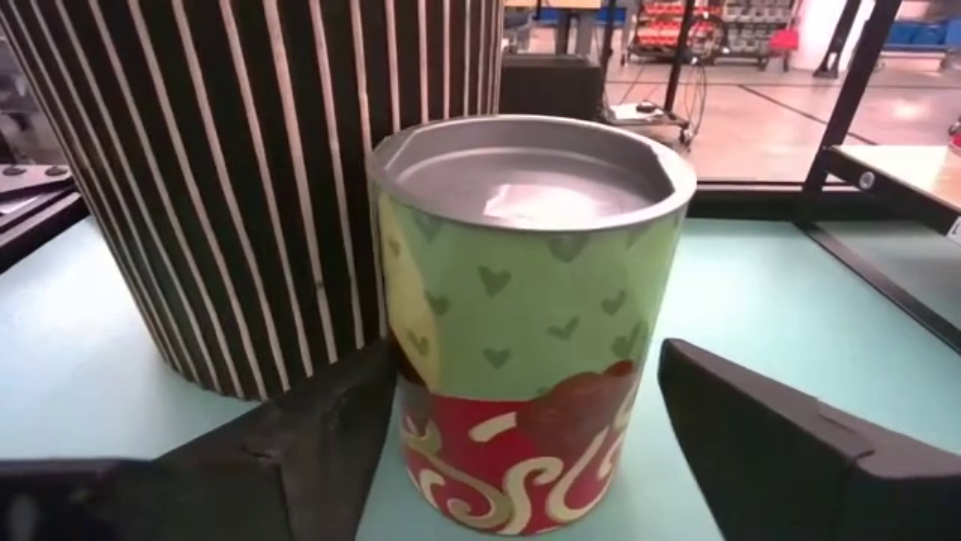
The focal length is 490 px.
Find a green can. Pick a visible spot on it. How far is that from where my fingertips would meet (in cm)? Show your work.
Where the fingertips would meet: at (530, 360), depth ≈ 11.0 cm
Green can: at (502, 415), depth ≈ 8.8 cm
Forward = object depth - fingertip depth = 8.8 - 11.0 = -2.2 cm
Right of the fingertips ≈ -0.7 cm
Down from the fingertips ≈ 0.6 cm
Straight-line distance = sqrt(forward^2 + right^2 + down^2) = sqrt((-2.2)^2 + (-0.7)^2 + 0.6^2) = 2.4 cm
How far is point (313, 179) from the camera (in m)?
0.11
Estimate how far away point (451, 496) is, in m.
0.11
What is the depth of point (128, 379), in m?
0.15
